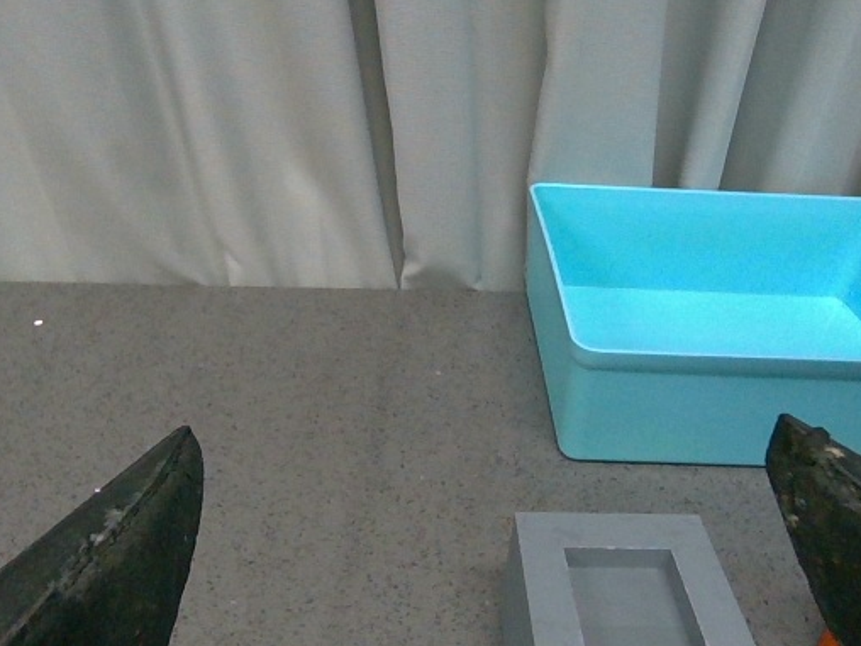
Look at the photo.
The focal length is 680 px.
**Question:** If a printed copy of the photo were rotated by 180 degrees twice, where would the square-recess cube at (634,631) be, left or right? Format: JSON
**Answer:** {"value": "right"}

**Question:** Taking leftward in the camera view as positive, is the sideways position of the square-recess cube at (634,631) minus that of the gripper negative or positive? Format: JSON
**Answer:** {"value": "negative"}

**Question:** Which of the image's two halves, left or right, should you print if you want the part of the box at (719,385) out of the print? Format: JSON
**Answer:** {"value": "left"}

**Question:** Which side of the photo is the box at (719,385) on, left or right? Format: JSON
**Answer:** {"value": "right"}

